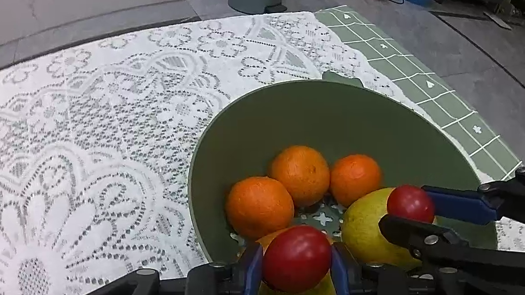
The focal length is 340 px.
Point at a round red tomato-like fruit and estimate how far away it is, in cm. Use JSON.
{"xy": [297, 259], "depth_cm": 13.9}
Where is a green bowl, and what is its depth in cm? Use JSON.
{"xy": [337, 117], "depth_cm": 26.2}
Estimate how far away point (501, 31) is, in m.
2.330
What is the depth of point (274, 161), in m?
0.252
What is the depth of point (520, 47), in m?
2.227
